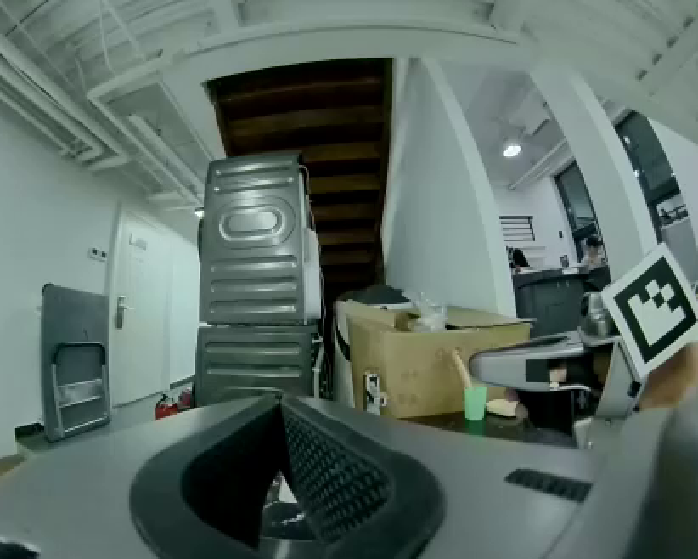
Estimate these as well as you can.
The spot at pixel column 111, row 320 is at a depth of 66.2 inches.
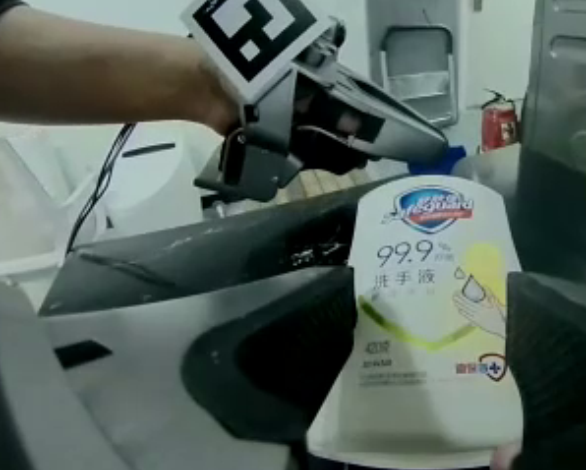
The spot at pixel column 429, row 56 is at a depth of 56.2 inches.
